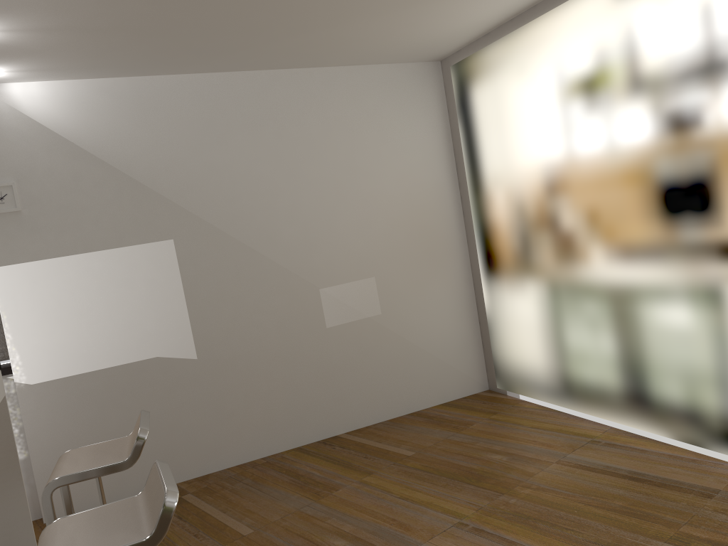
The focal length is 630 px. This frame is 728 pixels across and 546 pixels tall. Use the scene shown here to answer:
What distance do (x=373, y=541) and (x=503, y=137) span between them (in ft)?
9.41

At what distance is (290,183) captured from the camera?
182 inches

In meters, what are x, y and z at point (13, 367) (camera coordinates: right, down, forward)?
(-2.18, 0.59, 3.92)

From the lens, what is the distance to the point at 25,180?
3.94m

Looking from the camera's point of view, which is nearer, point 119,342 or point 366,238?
point 119,342

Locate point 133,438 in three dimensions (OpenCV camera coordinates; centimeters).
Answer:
(-102, 73, 278)

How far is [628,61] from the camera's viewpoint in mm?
3443

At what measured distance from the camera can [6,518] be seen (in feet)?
11.3

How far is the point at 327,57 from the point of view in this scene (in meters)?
4.47

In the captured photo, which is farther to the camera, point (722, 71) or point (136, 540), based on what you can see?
point (722, 71)

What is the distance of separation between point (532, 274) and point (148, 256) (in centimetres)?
267

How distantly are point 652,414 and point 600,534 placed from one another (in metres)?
1.14

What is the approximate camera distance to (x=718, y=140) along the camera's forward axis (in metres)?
3.05

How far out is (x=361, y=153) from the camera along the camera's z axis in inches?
191

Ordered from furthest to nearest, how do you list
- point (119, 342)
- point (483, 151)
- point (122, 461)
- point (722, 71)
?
point (483, 151) > point (119, 342) > point (722, 71) > point (122, 461)

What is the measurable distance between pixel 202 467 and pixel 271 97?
2.67m

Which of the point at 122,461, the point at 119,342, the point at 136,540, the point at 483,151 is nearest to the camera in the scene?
the point at 136,540

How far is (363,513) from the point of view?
3.42 meters

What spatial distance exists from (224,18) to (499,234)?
2.50m

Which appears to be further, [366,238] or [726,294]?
[366,238]

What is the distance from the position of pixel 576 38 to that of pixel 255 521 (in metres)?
3.37

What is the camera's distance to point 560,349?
437 cm

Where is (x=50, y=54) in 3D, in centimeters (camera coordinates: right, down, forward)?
(-175, -122, 351)
